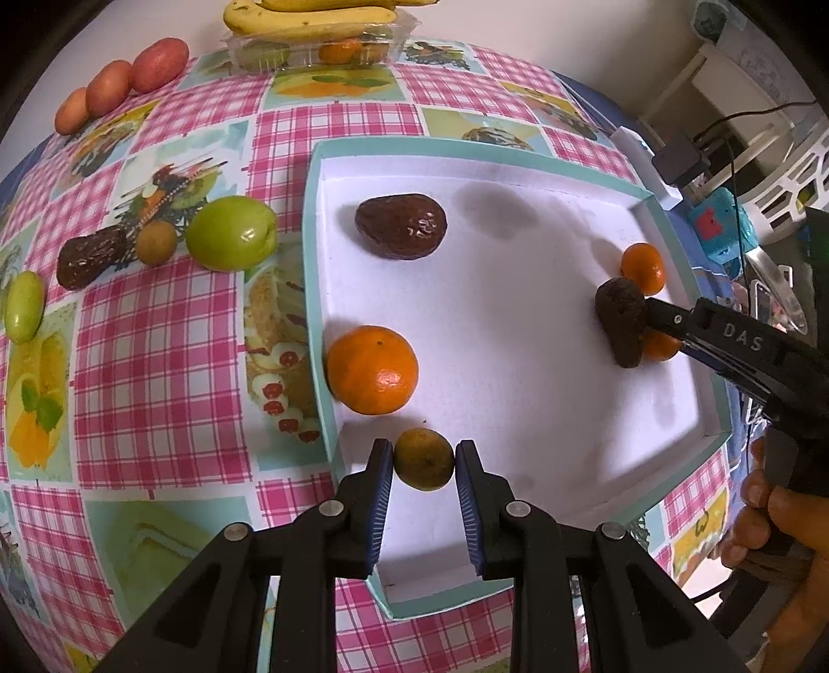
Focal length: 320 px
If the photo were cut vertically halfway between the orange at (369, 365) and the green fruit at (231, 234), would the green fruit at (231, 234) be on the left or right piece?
Left
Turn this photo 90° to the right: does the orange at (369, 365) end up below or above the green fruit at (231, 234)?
Below
